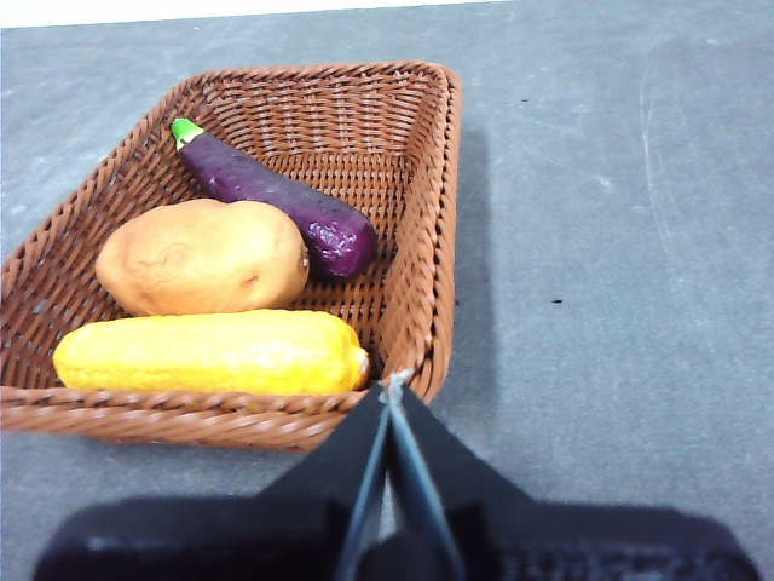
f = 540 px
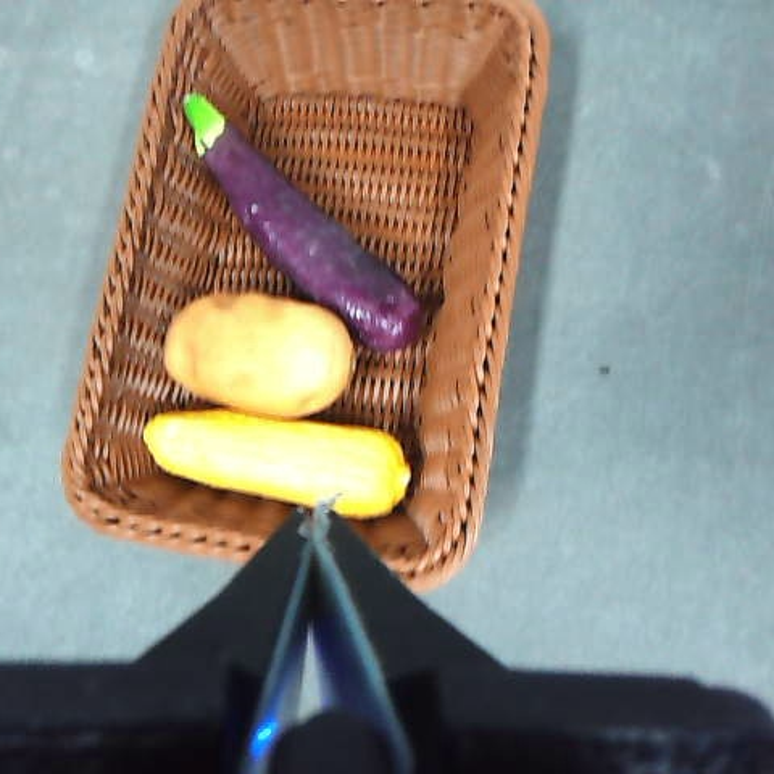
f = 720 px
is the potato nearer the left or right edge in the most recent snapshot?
left
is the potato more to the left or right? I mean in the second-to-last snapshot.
left
